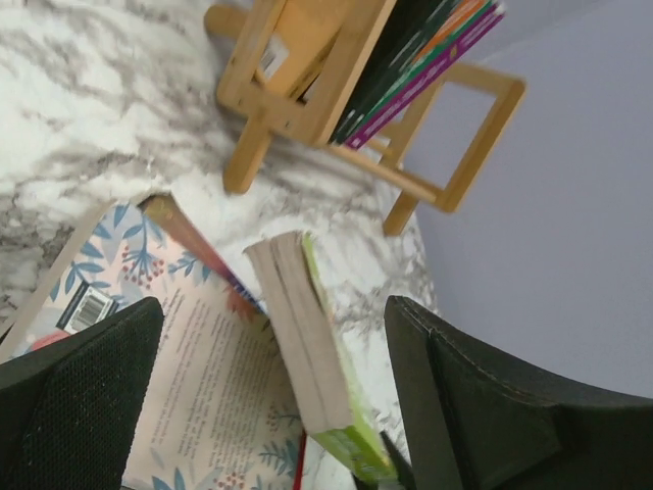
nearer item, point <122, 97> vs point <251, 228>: point <122, 97>
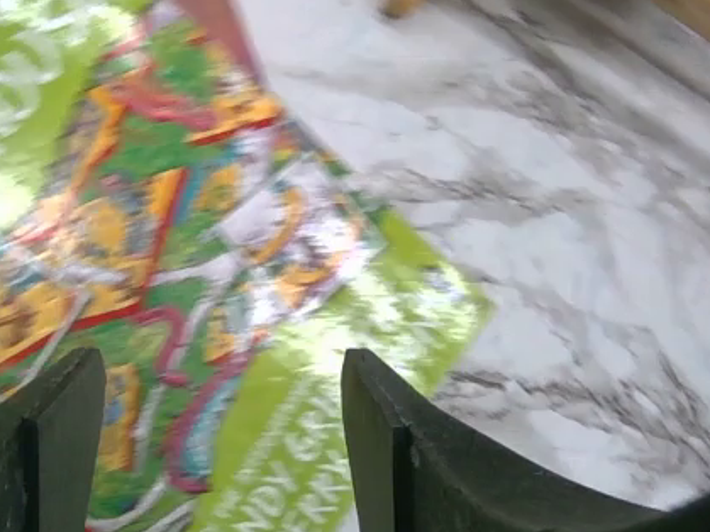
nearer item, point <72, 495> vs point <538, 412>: point <72, 495>
